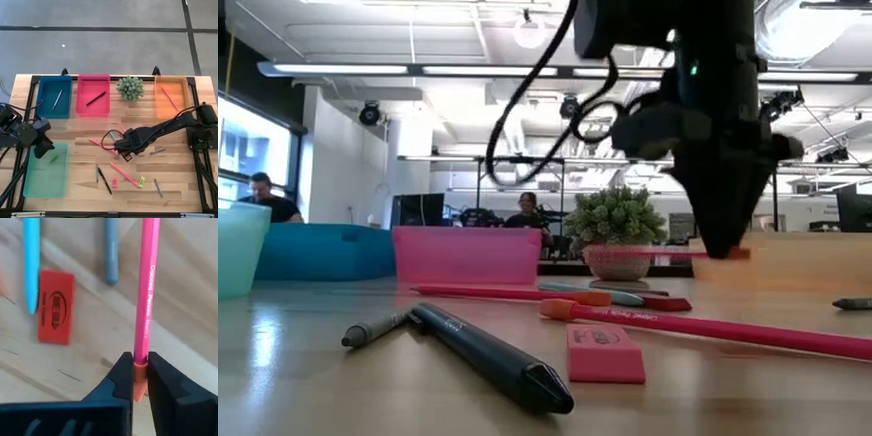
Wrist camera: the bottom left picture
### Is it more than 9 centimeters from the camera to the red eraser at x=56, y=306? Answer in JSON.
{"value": true}

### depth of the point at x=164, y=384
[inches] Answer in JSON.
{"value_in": 2.7}

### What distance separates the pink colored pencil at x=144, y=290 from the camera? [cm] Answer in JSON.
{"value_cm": 9.0}

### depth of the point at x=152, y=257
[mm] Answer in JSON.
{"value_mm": 87}

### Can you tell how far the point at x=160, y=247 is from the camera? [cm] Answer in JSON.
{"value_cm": 12.6}

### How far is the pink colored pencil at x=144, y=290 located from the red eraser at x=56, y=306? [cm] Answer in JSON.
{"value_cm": 6.6}

